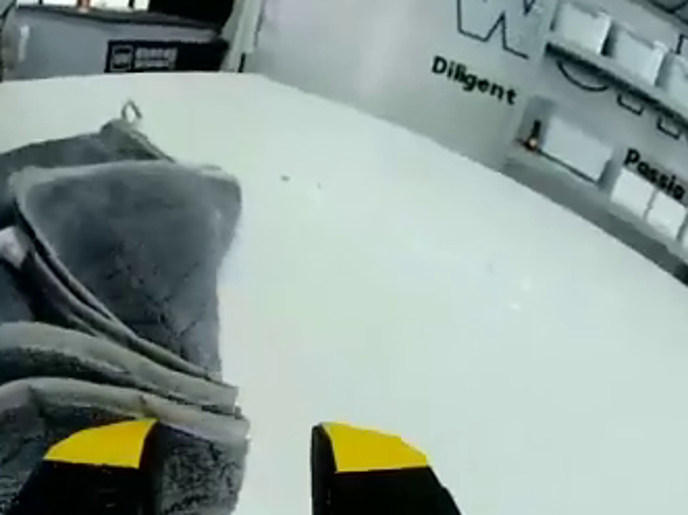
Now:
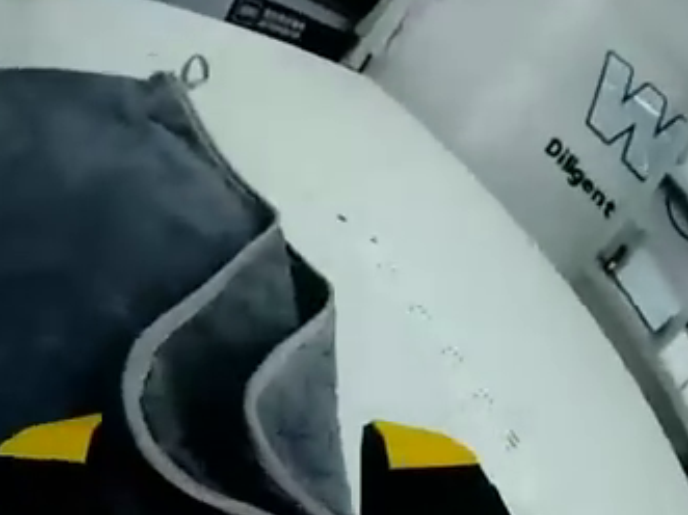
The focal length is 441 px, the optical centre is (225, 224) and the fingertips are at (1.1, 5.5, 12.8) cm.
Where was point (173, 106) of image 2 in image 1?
[130, 142]
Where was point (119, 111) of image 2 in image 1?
[99, 157]
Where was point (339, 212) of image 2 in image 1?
[281, 174]
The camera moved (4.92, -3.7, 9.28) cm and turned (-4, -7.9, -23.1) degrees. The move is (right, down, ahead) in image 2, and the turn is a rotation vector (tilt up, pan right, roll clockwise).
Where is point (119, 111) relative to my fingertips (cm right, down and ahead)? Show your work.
In image 1: (99, 157)
Lens distortion: small
Without the rotation = (99, 157) rotated by (4, 7.9, 23.1) degrees = (201, 96)
Shift in x = 201 − 119 = 82 px
Pixels from centre = 201 − 225 = -24 px
Depth = (focal length × move right − pixels from centre × move ahead) ÷ shift = (441 × 4.92 − (-24) × 9.28) ÷ 82 = (2169.72 − (-222.72)) ÷ 82 = 2392.44 ÷ 82 = 29.2 cm
Right of the camera ≈ -7.3 cm
Down from the camera ≈ -7.9 cm
From the fingertips = (right, down, depth) − fingertips = (-7.3, -7.9, 29.2) − (1.1, 5.5, 12.8) = (-8.4, -13.4, 16.4) cm
Would closing now pinch that exact spot? no
